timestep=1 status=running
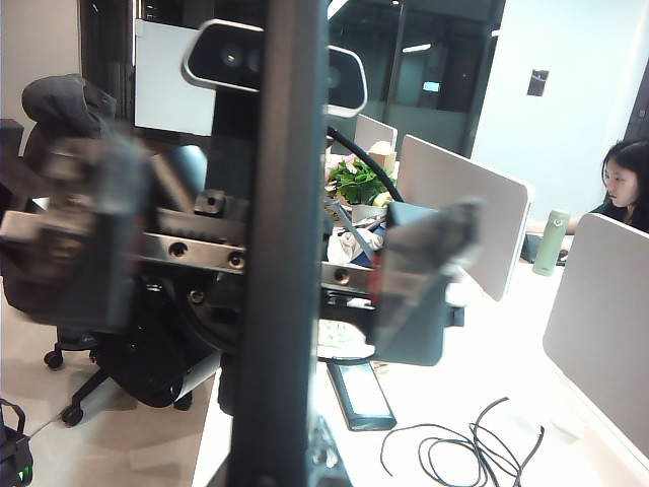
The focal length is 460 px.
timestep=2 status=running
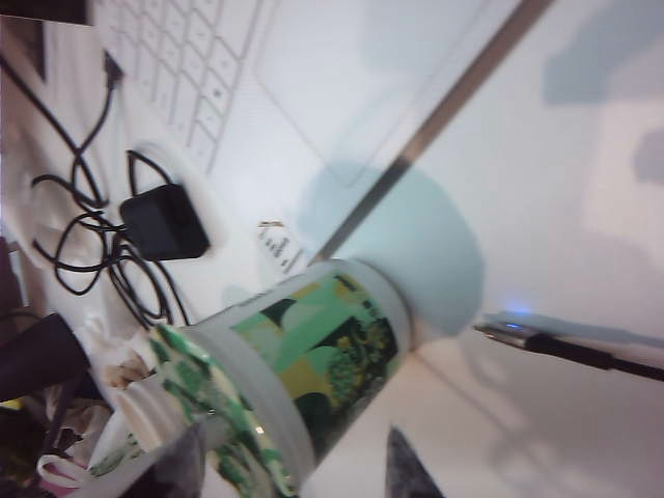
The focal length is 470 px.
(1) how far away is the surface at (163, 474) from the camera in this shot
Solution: About 3.1 inches
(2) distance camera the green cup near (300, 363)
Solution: About 6.9 inches
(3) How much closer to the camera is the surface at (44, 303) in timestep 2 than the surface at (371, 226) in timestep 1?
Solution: 15.0 inches
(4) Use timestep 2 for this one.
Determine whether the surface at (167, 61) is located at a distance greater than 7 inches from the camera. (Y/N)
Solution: Y
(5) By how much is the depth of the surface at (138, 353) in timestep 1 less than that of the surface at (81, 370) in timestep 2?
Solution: 31.7 inches
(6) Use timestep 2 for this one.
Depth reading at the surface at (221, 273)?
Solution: About 14.0 inches
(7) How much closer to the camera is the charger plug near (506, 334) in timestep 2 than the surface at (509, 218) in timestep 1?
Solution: 41.8 inches
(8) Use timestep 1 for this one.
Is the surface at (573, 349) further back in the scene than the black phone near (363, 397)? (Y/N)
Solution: Y
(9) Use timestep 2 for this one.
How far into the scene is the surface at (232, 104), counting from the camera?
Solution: About 9.2 inches
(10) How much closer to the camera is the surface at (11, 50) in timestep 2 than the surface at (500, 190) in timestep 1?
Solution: 32.7 inches
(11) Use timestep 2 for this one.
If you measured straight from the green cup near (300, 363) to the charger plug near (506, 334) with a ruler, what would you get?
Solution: About 3.1 inches
